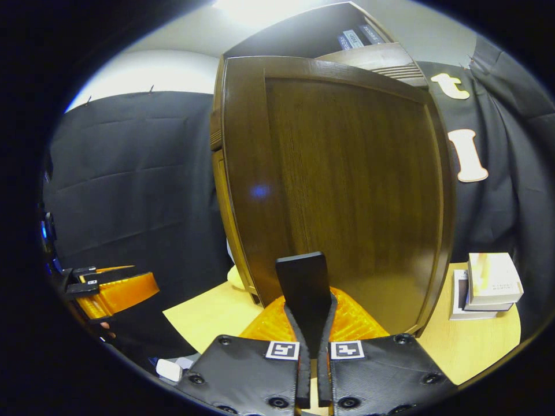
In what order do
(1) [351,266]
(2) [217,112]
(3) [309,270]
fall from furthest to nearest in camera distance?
(2) [217,112] > (1) [351,266] > (3) [309,270]

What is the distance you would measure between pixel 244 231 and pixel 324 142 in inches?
4.22

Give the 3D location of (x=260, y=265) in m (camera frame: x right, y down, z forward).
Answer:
(-0.015, 0.052, 0.142)

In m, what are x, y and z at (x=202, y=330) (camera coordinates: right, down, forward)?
(-0.287, 0.460, 0.461)

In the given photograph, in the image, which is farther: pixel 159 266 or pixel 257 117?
pixel 159 266

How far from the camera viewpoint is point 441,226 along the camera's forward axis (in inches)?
7.60

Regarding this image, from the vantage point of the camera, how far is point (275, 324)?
3.44 inches

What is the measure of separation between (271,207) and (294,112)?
0.093 metres

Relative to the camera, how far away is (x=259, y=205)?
0.138 meters

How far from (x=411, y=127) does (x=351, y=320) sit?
241 millimetres

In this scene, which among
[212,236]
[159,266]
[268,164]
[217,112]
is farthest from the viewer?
[212,236]

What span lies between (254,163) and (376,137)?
129 mm

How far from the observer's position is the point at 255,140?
132mm

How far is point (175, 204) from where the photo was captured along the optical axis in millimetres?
1141

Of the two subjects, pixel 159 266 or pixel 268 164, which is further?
pixel 159 266

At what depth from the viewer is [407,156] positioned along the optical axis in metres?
0.169

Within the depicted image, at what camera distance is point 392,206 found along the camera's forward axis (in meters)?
0.172

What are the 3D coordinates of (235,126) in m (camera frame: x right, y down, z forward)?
(-0.034, -0.069, 0.125)

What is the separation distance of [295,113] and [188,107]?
1515 millimetres

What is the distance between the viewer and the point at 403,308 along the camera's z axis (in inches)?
8.07

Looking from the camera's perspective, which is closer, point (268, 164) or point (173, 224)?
point (268, 164)

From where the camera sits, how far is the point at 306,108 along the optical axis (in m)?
0.141

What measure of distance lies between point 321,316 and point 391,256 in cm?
13.8
